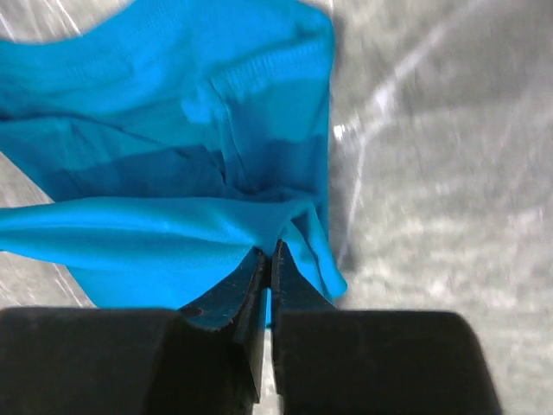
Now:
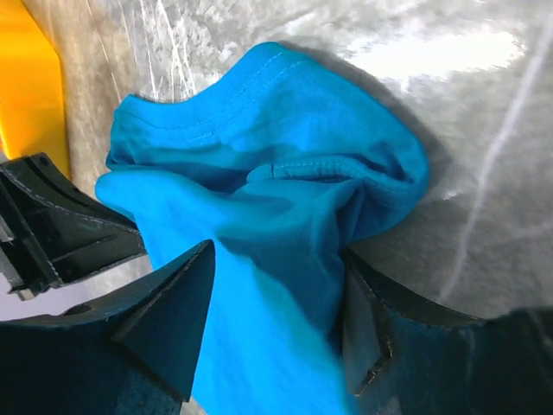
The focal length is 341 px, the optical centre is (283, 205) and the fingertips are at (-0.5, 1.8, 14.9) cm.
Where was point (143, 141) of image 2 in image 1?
[21, 91]
